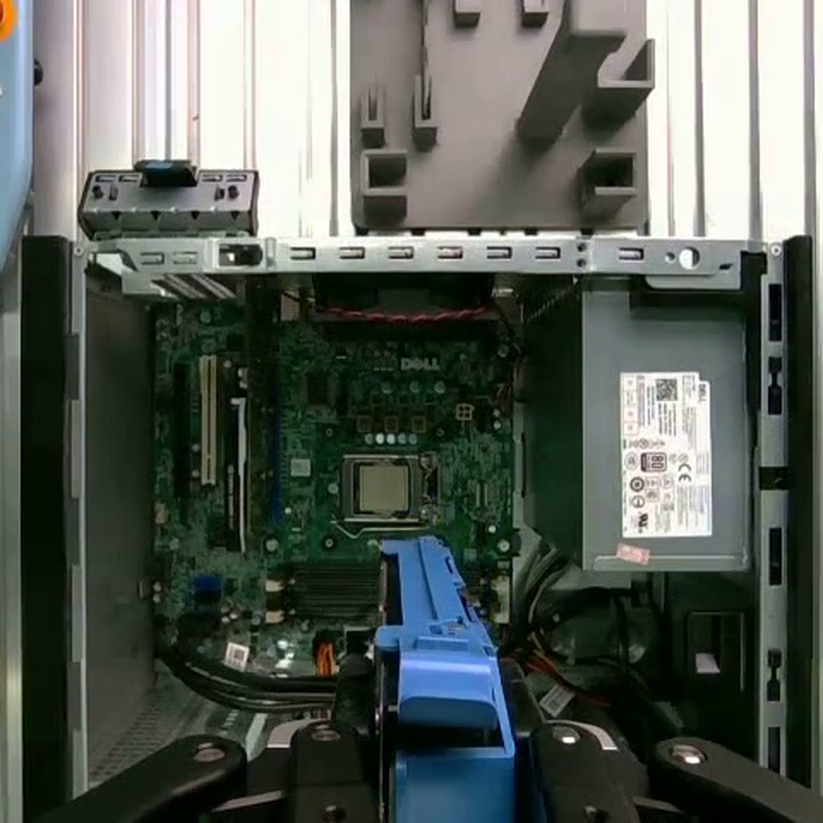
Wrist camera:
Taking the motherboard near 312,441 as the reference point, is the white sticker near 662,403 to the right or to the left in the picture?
right
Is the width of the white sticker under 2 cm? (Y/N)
N
